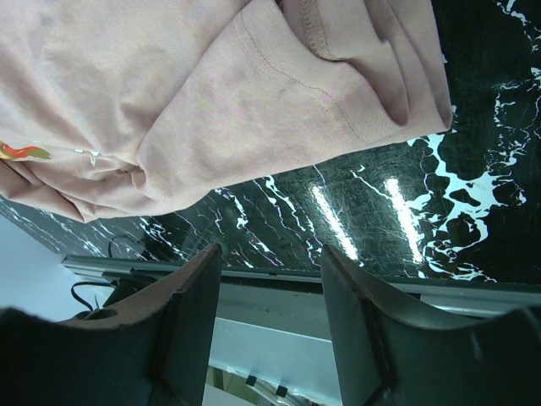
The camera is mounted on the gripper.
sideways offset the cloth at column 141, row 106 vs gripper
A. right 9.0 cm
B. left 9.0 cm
B.

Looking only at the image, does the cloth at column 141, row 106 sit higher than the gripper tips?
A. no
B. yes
B.

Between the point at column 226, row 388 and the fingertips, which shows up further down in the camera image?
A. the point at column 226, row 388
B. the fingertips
A.

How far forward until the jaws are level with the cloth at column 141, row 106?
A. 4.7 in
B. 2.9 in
A.

